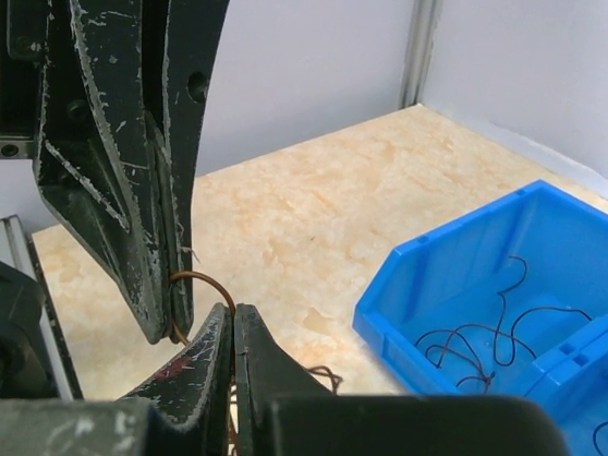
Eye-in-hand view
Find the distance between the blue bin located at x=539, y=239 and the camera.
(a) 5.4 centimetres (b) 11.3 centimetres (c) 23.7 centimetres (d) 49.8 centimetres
(d)
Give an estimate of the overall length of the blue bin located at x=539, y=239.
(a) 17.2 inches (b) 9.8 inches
(b)
